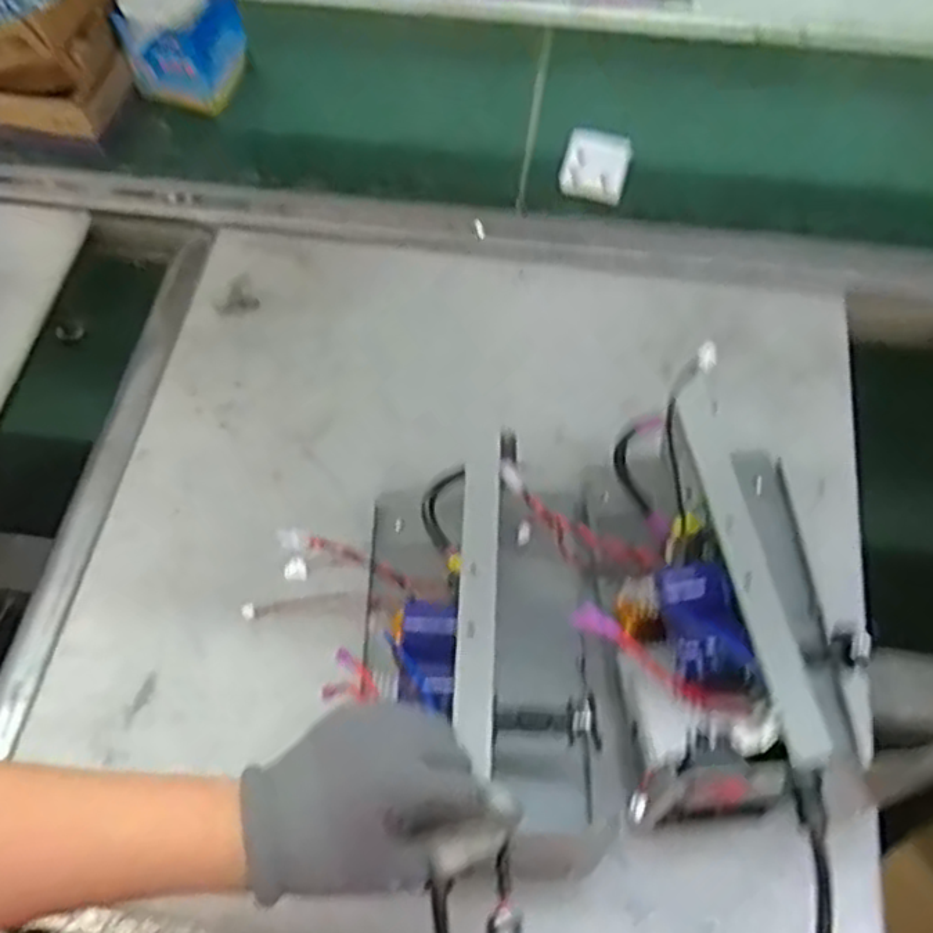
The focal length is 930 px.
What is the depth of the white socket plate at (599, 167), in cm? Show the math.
Endpoints: (604, 132), (588, 201)
Physical size: about 7.0 cm
Size in pixels = sqrt((604 - 588)^2 + (201 - 132)^2) = 71 px
Depth = focal length * physical size / size in pixels = 930 * 7.0 / 71 = 91.7 cm
